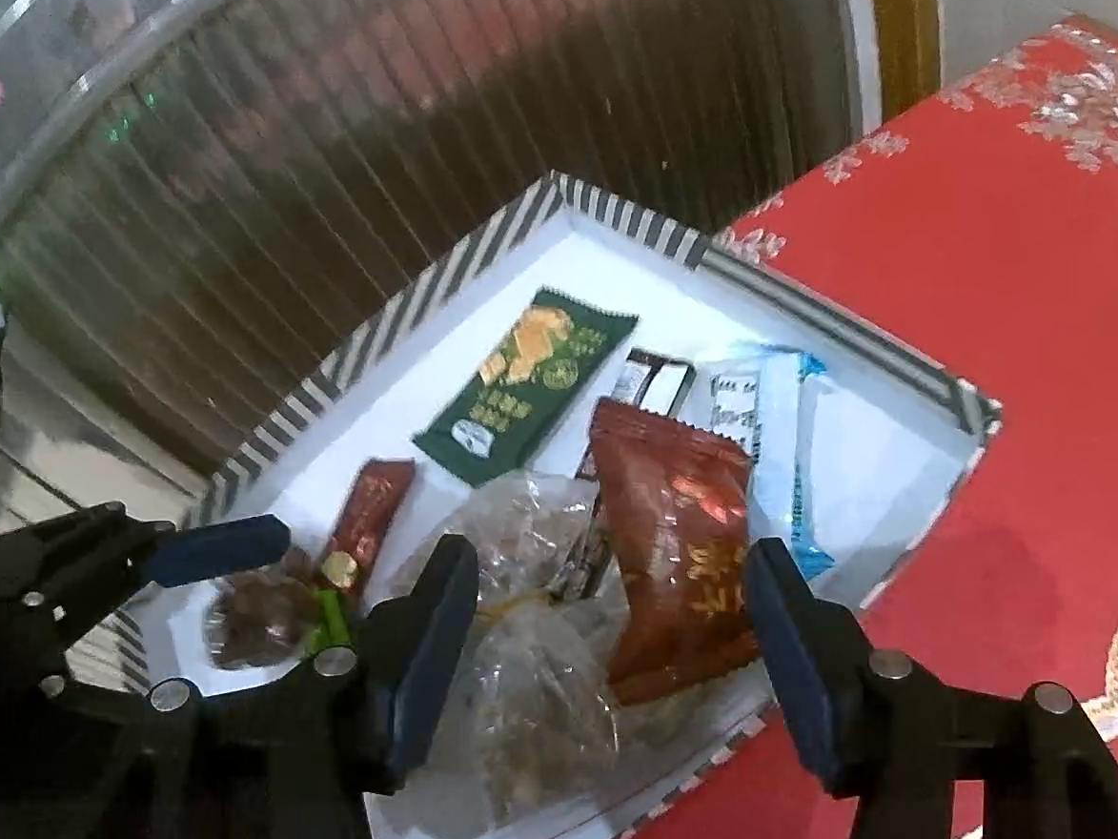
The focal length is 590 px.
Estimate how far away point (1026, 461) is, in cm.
16.2
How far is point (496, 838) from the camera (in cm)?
14.8
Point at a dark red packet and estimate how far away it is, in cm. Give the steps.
Location: (671, 481)
Opposite edges: (667, 418), (688, 686)
Size in pixels = √((688 − 667)² + (686 − 418)²) = 269 px
Actual size ≈ 6.7 cm
Depth = focal length × actual size ÷ size in pixels = 590 × 6.7 ÷ 269 = 14.7 cm
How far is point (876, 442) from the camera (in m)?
0.180
